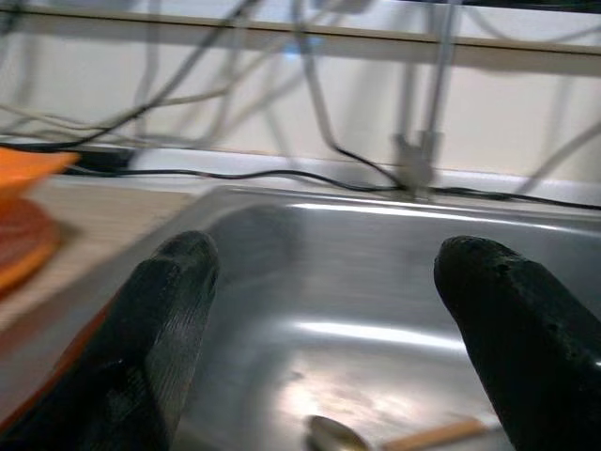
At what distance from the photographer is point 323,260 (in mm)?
474

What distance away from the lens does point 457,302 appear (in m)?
0.092

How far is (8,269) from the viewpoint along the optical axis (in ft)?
0.612

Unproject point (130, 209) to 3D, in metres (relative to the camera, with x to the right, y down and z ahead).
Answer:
(-0.167, -0.010, 0.365)

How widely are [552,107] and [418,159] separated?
0.235 m

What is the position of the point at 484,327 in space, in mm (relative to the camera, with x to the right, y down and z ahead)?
(39, 23, 81)

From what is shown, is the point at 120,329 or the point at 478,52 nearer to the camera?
the point at 120,329

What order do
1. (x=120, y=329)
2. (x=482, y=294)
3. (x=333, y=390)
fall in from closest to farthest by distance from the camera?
(x=120, y=329), (x=482, y=294), (x=333, y=390)

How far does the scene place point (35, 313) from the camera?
178mm

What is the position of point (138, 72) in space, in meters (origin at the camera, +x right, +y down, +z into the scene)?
(-0.227, -0.204, 0.517)

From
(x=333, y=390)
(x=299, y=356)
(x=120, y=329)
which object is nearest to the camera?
(x=120, y=329)

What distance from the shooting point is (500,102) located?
1.706 feet

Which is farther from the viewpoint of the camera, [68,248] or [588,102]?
[588,102]

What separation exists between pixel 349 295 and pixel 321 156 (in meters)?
0.205

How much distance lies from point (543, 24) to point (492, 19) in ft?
0.208

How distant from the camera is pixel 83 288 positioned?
204 millimetres

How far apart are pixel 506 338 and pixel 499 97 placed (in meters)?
0.538

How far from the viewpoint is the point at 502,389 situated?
7.4 centimetres

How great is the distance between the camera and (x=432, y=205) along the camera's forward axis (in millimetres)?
476

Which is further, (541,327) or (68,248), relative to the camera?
(68,248)

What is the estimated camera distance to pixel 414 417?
1.289ft

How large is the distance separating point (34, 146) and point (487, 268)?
0.578 meters

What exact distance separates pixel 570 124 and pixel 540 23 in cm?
14.9
